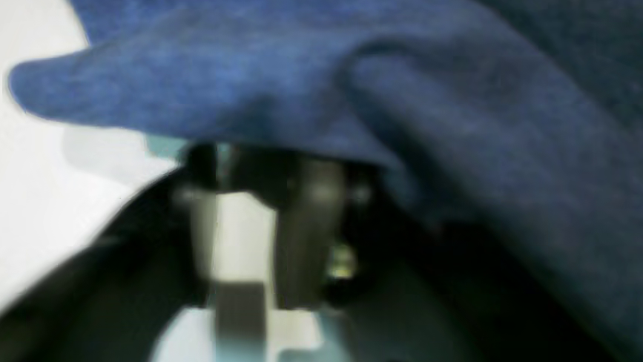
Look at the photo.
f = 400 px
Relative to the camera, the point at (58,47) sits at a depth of 5.0 in.
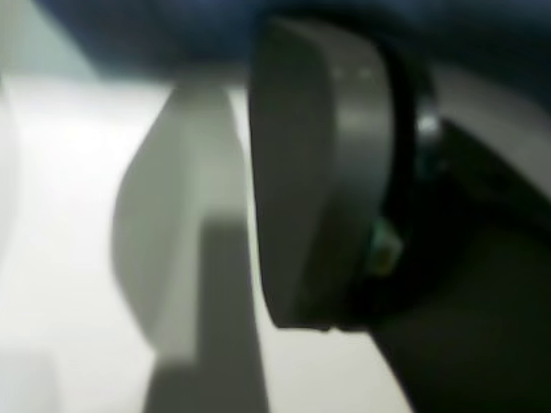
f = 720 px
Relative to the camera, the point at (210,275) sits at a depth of 5.7 in.
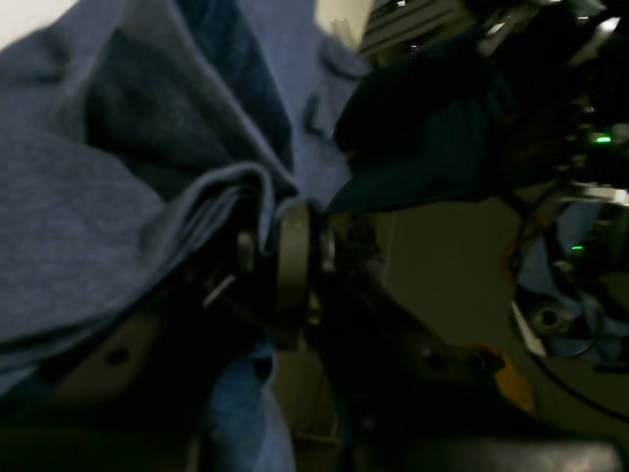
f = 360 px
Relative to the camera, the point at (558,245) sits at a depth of 12.9 in.
